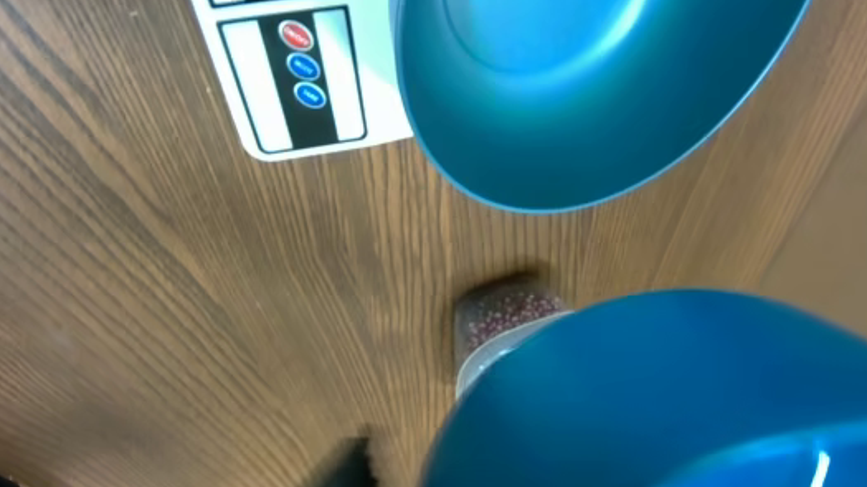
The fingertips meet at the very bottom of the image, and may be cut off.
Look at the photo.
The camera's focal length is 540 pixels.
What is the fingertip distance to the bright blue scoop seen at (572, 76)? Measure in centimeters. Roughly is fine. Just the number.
23
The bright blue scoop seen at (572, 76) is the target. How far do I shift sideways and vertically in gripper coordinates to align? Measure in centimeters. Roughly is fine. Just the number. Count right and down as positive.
(6, -4)
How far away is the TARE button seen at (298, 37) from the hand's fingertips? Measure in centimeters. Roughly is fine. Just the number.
21
